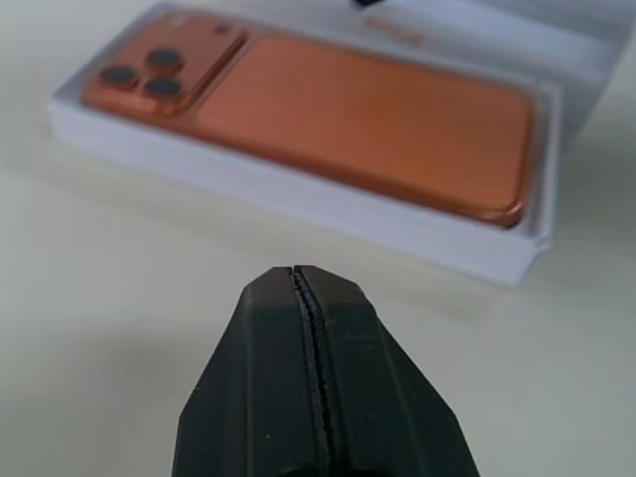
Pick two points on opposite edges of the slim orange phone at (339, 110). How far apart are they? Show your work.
Physical size ≈ 15.6 cm
Opposite edges: (118, 50), (530, 163)
Size in pixels = √((530 − 118)² + (163 − 50)²) = 427 px
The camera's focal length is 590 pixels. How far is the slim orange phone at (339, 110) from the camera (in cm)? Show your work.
Depth = focal length × physical size / size in pixels = 590 × 15.6 / 427 = 21.6 cm
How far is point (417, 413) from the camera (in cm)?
6.4
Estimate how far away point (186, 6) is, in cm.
25.7
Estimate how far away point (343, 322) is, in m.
0.074
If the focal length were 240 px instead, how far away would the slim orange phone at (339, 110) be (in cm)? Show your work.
Depth = focal length × physical size / size in pixels = 240 × 15.6 / 427 = 8.8 cm
